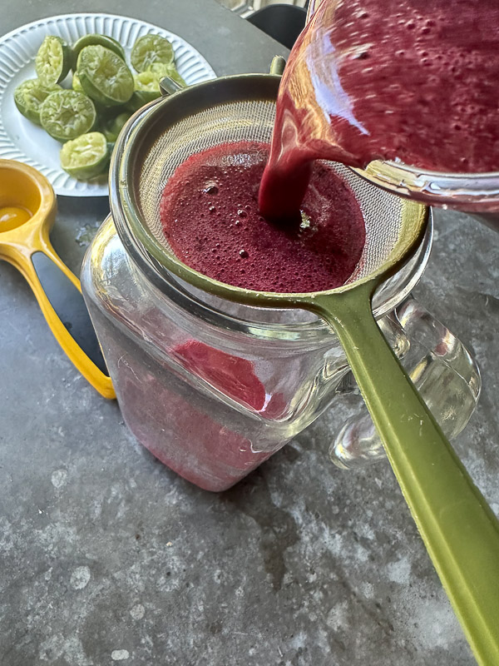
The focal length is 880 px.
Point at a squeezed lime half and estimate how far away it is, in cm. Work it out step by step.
Pixel: (104, 76)
Edges: (82, 48), (125, 101)
Apparent size = √((125 − 82)² + (101 − 48)²) = 68 px
True size ≈ 4.7 cm
Distance = focal length × true size / apparent size = 880 × 4.7 / 68 = 60.8 cm
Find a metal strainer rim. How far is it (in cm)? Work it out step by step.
Pixel: (181, 269)
Edges: (114, 151), (396, 271)
Apparent size = √((396 − 114)² + (271 − 151)²) = 306 px
True size ≈ 13.0 cm
Distance = focal length × true size / apparent size = 880 × 13.0 / 306 = 37.4 cm
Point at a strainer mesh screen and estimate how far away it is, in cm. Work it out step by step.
Pixel: (254, 130)
Edges: (152, 142), (402, 220)
Apparent size = √((402 − 152)² + (220 − 142)²) = 262 px
True size ≈ 12.2 cm
Distance = focal length × true size / apparent size = 880 × 12.2 / 262 = 41.0 cm
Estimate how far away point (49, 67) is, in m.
0.637
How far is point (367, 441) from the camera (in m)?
0.420
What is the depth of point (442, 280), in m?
0.593
